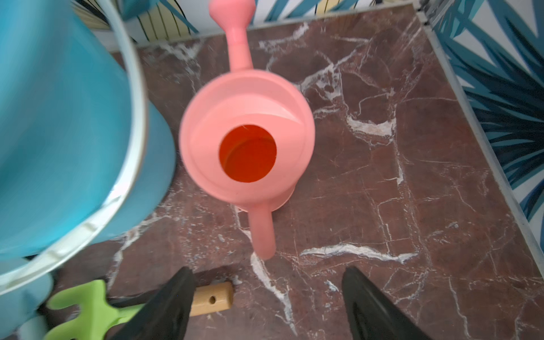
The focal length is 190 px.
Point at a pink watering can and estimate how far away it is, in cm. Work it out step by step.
Position in the image: (248, 131)
Edges: (185, 112), (314, 142)
Size in pixels = √((314 - 185)² + (142 - 112)²) = 132 px
Physical size ≈ 9.5 cm
Depth = focal length × physical size / size in pixels = 190 × 9.5 / 132 = 13.7 cm
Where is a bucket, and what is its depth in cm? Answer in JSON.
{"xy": [74, 140], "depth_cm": 11.3}
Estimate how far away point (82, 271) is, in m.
0.226
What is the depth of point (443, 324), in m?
0.198
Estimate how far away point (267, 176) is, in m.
0.126
